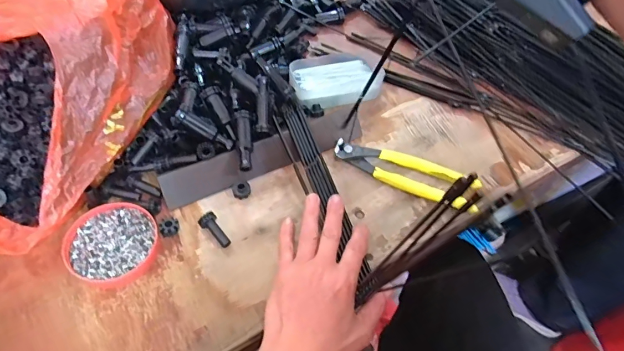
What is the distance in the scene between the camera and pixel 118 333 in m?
0.352

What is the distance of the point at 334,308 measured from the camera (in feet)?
1.142

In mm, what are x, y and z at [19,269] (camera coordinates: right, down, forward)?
(-267, 86, 378)

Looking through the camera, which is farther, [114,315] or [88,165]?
[88,165]

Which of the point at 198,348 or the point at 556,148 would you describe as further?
the point at 556,148

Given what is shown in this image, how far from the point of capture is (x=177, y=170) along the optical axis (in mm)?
434

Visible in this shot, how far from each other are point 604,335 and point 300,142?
95.3 cm

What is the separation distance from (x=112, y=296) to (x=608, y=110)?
24.02 inches

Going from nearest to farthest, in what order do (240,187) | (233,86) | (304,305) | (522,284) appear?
(304,305), (240,187), (233,86), (522,284)

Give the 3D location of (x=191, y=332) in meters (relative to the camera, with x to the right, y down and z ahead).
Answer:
(-0.104, 0.135, 0.356)

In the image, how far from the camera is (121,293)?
0.372 metres

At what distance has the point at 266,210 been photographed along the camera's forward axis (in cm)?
44.1

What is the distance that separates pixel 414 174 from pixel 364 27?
0.990ft

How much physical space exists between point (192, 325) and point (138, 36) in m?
0.305

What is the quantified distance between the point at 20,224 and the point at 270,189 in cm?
24.1

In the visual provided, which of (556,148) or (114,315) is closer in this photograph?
(114,315)

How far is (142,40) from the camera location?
1.510 ft

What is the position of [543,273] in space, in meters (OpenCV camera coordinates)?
(0.591, 0.251, 1.056)

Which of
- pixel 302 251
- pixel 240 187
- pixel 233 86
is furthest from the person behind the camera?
pixel 233 86

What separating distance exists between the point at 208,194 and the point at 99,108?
134mm

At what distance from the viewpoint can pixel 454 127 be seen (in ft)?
1.782

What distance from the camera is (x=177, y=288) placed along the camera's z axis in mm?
379

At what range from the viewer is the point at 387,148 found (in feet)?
1.669
